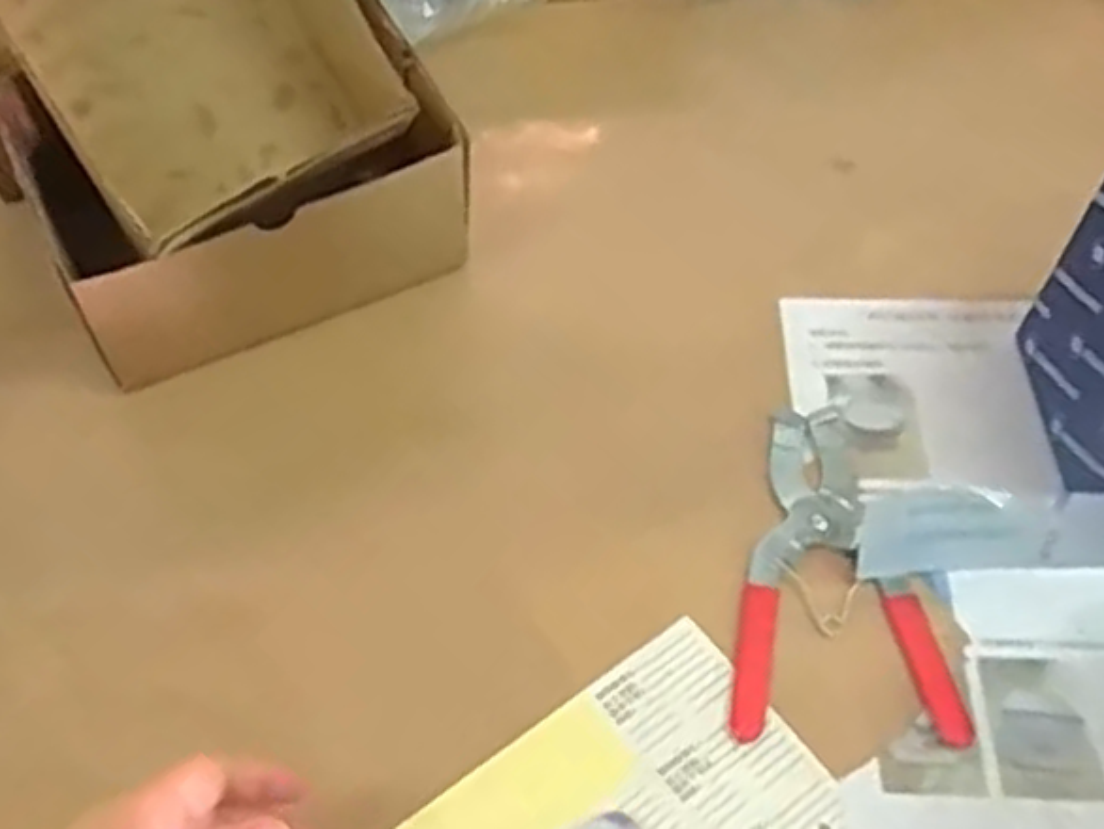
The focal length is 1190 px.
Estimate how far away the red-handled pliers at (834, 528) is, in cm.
53.7
